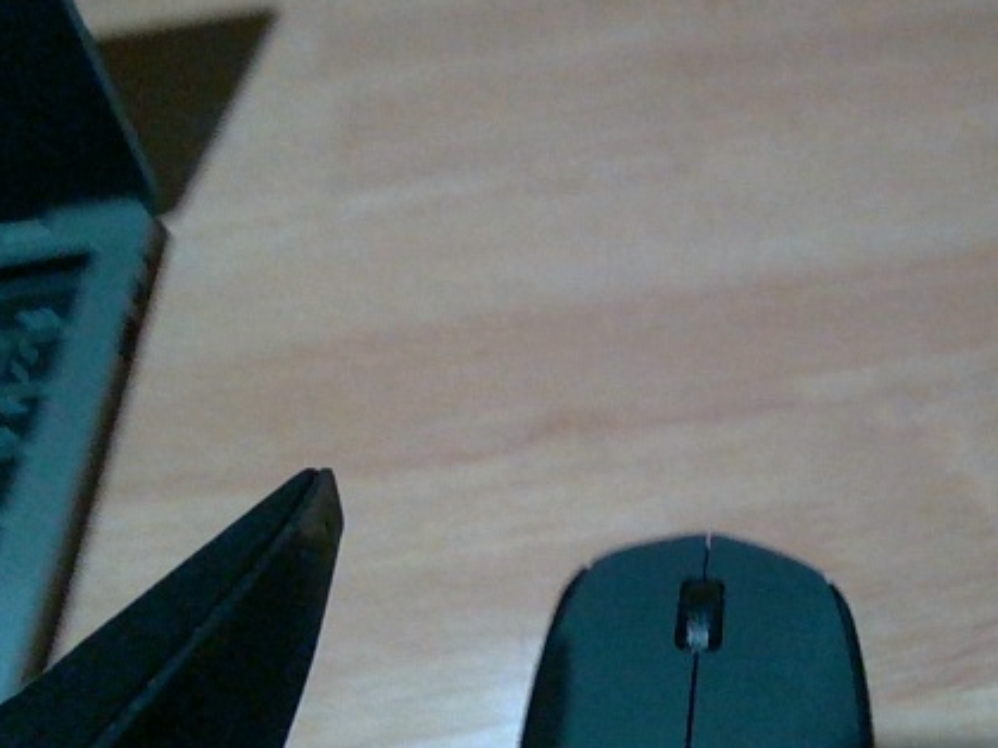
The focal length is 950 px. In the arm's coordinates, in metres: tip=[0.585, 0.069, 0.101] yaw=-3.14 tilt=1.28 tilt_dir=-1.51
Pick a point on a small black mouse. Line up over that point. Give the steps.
Small black mouse: pixel (699, 708)
Where the gripper would land: (746, 725)
Offset right in the image ≈ -0.008 m
Offset up in the image ≈ 0.003 m
Image right, in the arm's axes = (cos(yaw), sin(yaw)) = (cos(-3.14), sin(-3.14)) = (-1.000, -0.002)
Image up, in the arm's axes = (-sin(yaw), cos(yaw)) = (0.002, -1.000)
Move = offset right × image right + offset up × image up = -0.008 × (-1.000, -0.002) + 0.003 × (0.002, -1.000) = (0.008, -0.003) m
Target = tip + move = (0.585, 0.069) + (0.008, -0.003) = (0.593, 0.066) m
Distance to move = √(0.008² + (-0.003)²) = 0.009 m
Lined up before the move (within 0.02 m)? 0.009 < 0.02, so yes
